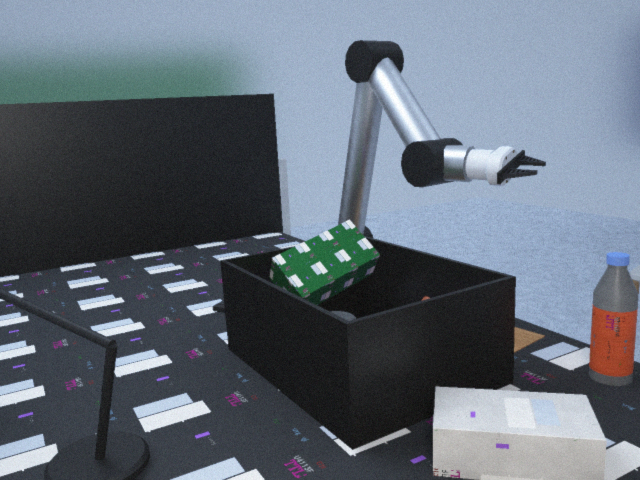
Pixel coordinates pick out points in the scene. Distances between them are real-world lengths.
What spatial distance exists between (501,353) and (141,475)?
52.5 cm

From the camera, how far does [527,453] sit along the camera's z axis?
0.647 metres

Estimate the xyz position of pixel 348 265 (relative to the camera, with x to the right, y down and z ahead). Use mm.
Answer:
(49, 44, 993)

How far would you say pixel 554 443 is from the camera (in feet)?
2.093

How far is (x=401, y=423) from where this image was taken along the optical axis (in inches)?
30.62

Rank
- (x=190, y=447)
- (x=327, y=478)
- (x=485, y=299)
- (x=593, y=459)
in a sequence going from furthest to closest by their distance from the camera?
(x=485, y=299), (x=190, y=447), (x=327, y=478), (x=593, y=459)

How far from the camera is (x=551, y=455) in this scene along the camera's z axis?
642mm

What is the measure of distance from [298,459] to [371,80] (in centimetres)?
74.9

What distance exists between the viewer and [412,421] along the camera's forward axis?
0.788 metres

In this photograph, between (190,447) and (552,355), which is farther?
(552,355)

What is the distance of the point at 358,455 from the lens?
2.386 feet

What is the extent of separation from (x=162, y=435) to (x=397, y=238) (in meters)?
4.469

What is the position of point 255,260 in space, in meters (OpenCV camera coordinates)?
(-0.118, 0.038, 1.064)

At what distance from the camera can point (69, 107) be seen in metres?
1.671

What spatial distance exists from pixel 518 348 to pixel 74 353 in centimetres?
80.9

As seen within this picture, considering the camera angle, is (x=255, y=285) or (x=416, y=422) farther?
(x=255, y=285)

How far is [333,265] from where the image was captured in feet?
3.240
